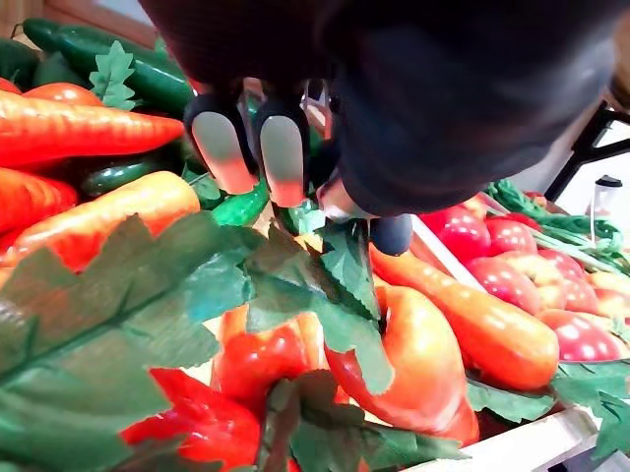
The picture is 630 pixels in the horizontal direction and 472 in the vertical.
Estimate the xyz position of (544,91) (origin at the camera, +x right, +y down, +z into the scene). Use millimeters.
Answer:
(33, -23, 44)

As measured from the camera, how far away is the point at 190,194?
0.216 metres

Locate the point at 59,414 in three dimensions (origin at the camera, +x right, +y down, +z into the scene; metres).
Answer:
(-0.058, 0.037, 0.064)

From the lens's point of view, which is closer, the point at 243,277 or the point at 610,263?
the point at 243,277

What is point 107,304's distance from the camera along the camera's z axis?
7.4 centimetres

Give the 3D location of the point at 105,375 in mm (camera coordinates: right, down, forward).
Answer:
(-50, 30, 69)

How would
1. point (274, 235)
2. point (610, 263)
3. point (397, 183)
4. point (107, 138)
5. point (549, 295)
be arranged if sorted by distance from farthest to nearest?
1. point (610, 263)
2. point (549, 295)
3. point (107, 138)
4. point (274, 235)
5. point (397, 183)

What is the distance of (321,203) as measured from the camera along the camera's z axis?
4.33 inches

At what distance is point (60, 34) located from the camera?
267mm

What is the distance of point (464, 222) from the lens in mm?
294

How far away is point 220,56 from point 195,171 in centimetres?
20.5

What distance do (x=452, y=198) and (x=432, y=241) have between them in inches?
8.56

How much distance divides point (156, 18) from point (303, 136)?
42 millimetres

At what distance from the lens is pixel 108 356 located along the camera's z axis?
0.232 feet

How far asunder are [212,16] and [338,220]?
7.1 cm

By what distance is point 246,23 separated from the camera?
0.060 meters

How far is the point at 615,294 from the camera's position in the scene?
0.366m

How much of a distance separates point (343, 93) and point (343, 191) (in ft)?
0.101

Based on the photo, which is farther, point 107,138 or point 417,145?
point 107,138

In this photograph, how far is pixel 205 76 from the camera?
0.076 m

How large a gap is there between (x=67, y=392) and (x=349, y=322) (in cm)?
8.2

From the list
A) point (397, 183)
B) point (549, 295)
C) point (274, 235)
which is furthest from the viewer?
point (549, 295)
